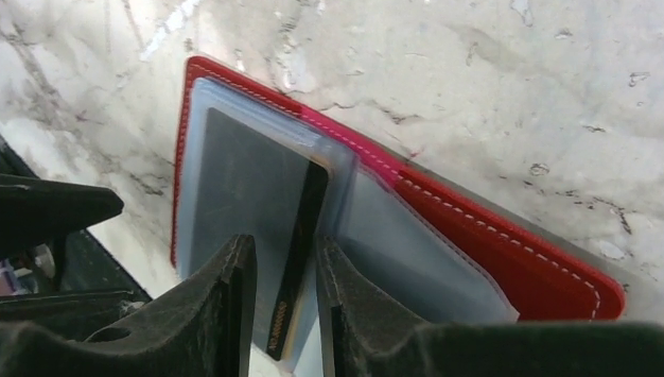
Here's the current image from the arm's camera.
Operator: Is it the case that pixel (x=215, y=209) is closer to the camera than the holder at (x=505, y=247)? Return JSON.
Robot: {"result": false}
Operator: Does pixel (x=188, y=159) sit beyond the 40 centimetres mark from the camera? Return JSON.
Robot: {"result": false}
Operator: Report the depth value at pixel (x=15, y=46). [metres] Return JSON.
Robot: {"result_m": 0.291}
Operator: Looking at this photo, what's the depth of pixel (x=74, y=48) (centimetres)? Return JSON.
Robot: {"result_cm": 24.0}
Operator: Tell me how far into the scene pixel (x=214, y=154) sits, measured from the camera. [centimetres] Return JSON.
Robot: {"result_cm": 16.7}
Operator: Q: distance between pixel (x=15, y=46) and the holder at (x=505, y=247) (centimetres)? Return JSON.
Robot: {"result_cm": 32.6}
